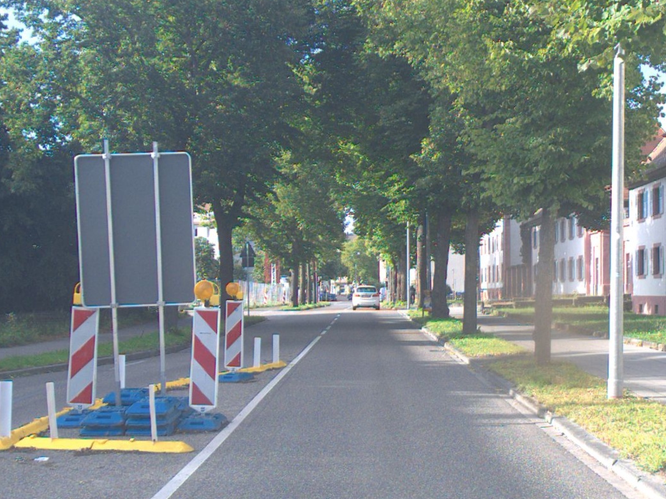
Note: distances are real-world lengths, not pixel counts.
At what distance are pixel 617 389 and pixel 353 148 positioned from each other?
36.6m

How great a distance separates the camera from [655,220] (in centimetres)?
5310

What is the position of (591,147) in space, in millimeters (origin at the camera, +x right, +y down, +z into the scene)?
(4150, -1569, 16341)

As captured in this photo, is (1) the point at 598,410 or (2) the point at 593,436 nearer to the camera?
(2) the point at 593,436

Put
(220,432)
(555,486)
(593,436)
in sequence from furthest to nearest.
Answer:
(220,432), (593,436), (555,486)

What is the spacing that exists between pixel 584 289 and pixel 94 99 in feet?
155

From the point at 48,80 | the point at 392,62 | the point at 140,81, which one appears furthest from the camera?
the point at 392,62

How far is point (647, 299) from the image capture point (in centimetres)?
5429

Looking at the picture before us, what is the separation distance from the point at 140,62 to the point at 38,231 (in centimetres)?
1244

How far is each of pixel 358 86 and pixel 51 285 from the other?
530 inches

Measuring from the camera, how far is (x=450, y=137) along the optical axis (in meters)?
27.7

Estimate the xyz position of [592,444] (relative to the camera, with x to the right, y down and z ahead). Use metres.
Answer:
(2.48, 1.78, 9.65)

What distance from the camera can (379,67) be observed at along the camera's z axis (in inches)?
1396

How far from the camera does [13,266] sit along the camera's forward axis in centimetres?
3828

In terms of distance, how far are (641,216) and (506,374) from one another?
139 ft

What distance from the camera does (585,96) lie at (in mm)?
16019

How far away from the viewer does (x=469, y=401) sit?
44.7 feet

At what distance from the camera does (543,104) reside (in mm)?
16452

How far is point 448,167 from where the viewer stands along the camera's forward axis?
28.1 metres

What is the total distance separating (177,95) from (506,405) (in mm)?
17327

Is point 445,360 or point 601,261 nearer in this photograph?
point 445,360

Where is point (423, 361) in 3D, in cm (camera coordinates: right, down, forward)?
(184, 218, 2092)

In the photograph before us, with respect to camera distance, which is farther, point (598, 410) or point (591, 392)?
point (591, 392)
